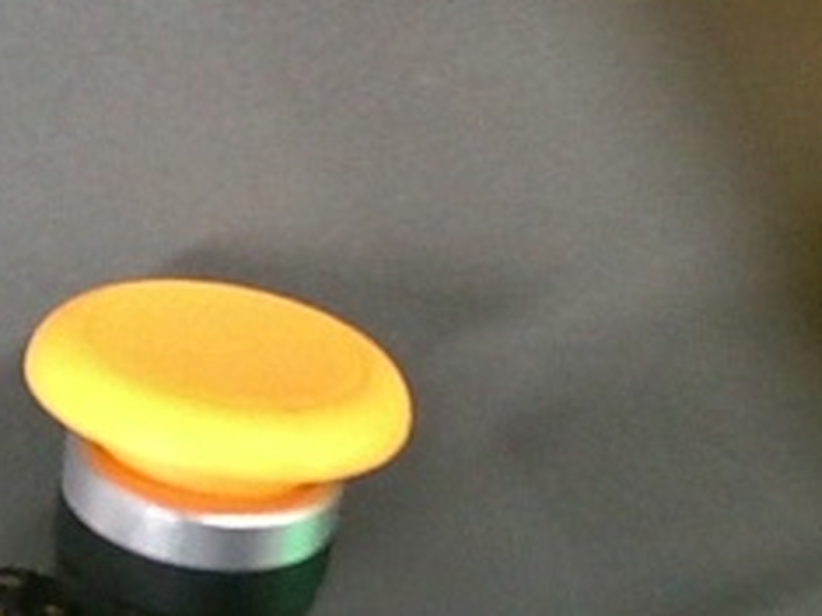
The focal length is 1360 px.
> If you covered the half of the photo that does show the yellow button @ (229, 390), which half would stay visible, right or left?
right
> If the robot turns its camera a little to the left, does the yellow button @ (229, 390) move toward the middle of the view?
yes
